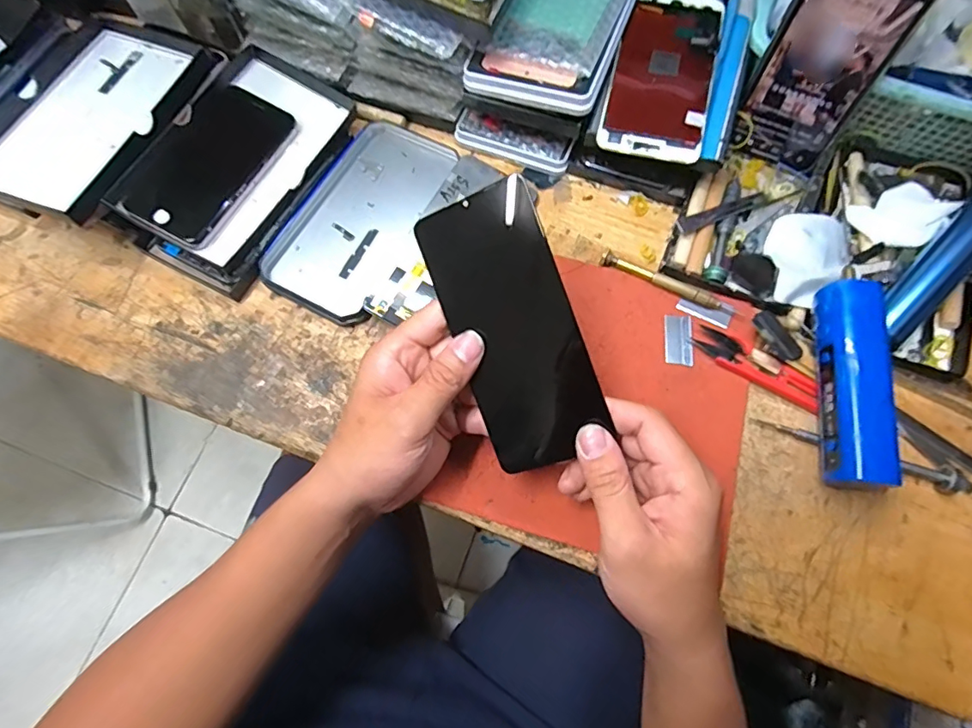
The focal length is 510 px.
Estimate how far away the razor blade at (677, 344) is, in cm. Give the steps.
Edge pixels: (678, 315), (679, 365)
Physical size ≈ 3.6 cm
Size in pixels = √((679 - 678)² + (365 - 315)²) = 50 px
Distance = focal length · physical size / size in pixels = 510 · 3.6 / 50 = 36.7 cm
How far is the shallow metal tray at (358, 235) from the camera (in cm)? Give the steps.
Edge pixels: (408, 130), (304, 305)
Physical size ≈ 16.9 cm
Size in pixels = √((408 - 304)² + (305 - 130)²) = 204 px
Distance = focal length · physical size / size in pixels = 510 · 16.9 / 204 = 42.2 cm
